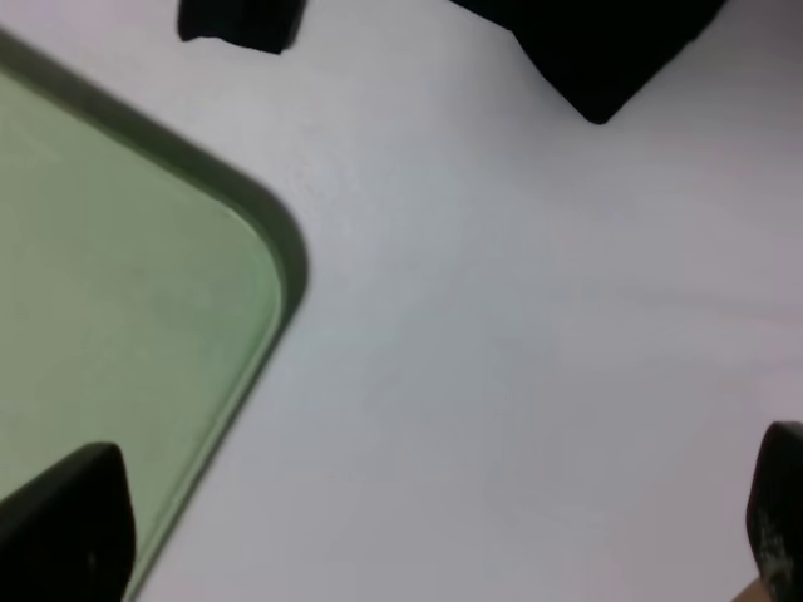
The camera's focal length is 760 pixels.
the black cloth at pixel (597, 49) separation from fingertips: 15.8 cm
